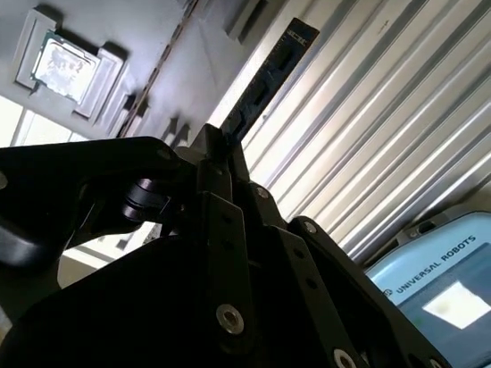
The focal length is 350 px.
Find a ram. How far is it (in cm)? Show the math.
Location: (273, 79)
Endpoints: (224, 143), (306, 25)
Apparent span = √((306 - 224)² + (143 - 25)²) = 144 px
Physical span ≈ 5.4 cm
Distance from the camera = focal length · physical span / apparent span = 350 · 5.4 / 144 = 13.1 cm
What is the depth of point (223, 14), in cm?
22.9
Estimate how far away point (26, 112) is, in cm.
26.9
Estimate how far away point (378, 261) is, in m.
0.310
